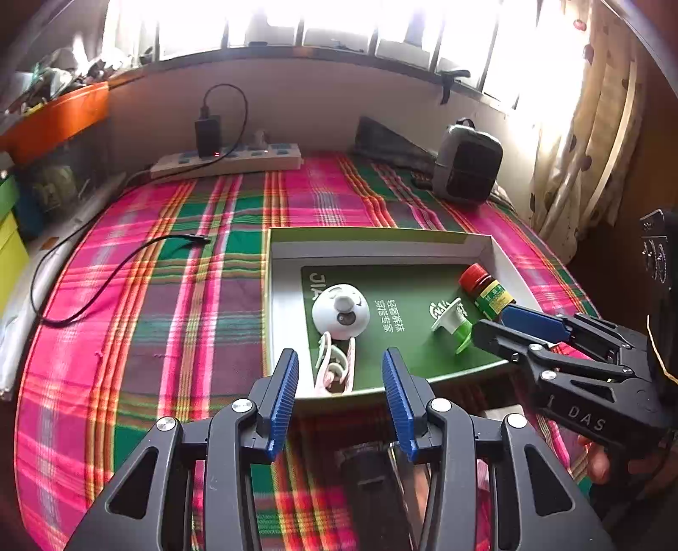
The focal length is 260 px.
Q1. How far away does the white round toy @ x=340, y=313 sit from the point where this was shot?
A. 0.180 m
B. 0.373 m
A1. A.

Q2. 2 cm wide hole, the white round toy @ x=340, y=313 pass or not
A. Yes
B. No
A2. B.

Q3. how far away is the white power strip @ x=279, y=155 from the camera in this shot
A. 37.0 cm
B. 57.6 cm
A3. A.

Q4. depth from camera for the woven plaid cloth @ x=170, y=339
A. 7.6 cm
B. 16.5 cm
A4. B.

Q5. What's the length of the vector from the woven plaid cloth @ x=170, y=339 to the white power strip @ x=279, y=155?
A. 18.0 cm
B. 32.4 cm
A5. B.

